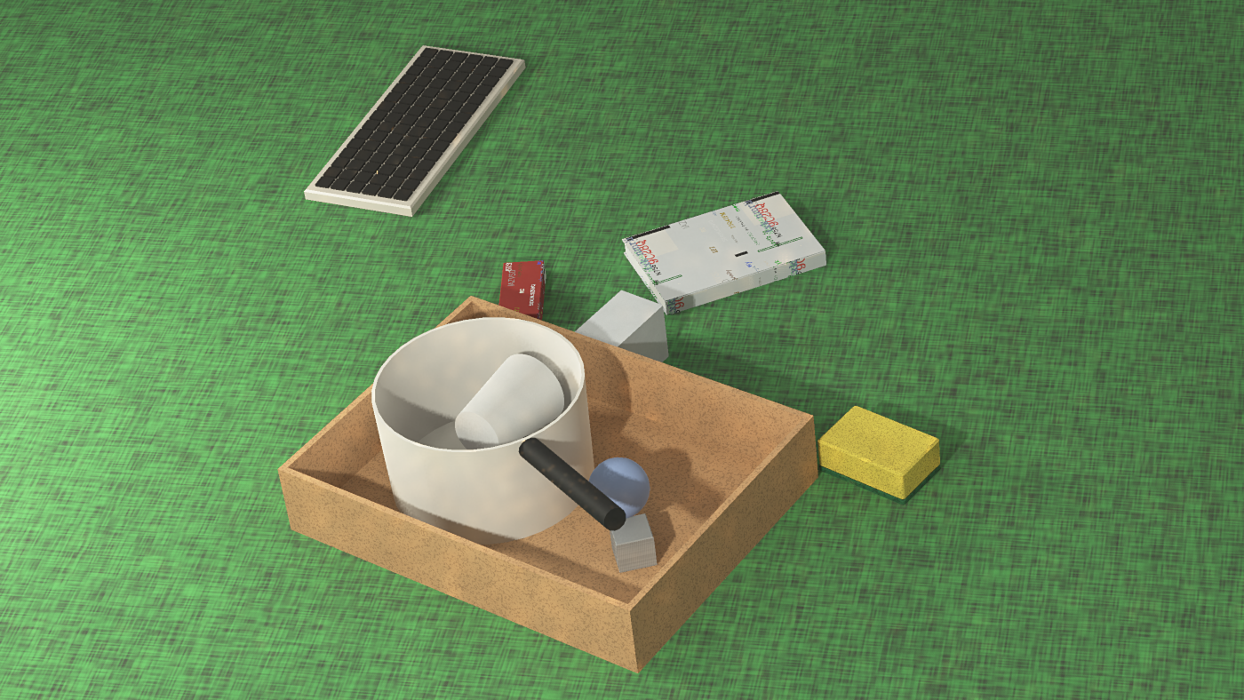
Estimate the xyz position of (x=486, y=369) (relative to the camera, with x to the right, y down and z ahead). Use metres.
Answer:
(-0.131, 0.018, 2.913)

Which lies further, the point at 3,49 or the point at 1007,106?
the point at 3,49

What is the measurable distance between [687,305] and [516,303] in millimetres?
173

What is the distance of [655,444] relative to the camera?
288.6 centimetres

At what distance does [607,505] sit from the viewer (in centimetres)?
260.1

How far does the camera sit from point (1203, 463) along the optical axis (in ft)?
9.15

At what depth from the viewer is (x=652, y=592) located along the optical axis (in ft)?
8.61

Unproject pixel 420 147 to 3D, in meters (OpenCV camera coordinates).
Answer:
(-0.221, -0.223, 3.307)

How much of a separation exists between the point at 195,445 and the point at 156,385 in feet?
0.37

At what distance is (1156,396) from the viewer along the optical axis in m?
2.87

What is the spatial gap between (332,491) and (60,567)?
0.924ft

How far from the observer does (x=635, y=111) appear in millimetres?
3351

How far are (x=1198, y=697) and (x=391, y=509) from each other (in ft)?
2.42

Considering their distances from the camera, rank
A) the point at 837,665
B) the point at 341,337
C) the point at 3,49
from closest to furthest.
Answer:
the point at 837,665
the point at 341,337
the point at 3,49

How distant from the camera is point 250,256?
3205 mm

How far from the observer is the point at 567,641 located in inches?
105.57

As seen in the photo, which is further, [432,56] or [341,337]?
[432,56]
